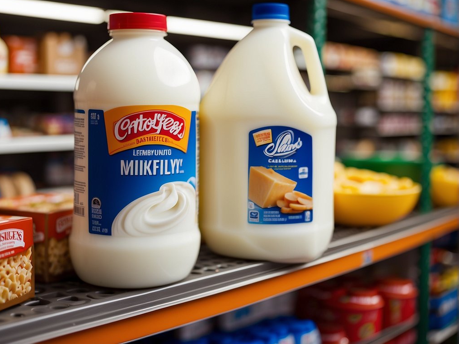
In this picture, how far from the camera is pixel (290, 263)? 844 mm
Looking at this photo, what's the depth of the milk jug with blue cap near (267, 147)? 791 mm
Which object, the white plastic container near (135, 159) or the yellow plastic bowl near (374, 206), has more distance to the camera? the yellow plastic bowl
